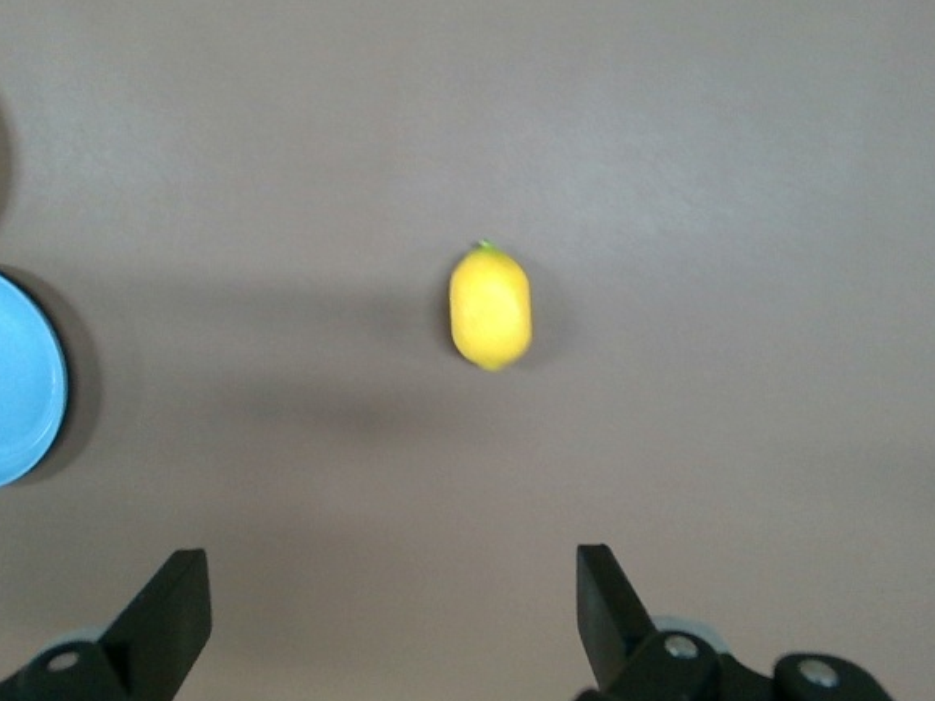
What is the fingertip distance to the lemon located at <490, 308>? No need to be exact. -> 28 centimetres
